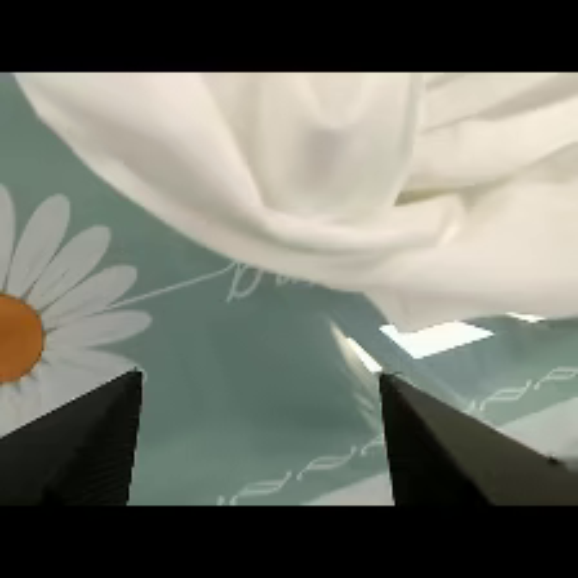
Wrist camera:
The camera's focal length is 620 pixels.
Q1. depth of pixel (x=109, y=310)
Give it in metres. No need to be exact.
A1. ~0.25 m

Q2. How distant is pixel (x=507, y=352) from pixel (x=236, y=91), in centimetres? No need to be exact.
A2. ~20 cm

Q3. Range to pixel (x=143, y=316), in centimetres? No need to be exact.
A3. ~26 cm

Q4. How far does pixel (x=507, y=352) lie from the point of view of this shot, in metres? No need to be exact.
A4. ~0.33 m

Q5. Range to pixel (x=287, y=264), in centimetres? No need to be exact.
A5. ~27 cm

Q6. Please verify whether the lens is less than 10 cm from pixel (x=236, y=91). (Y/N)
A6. N

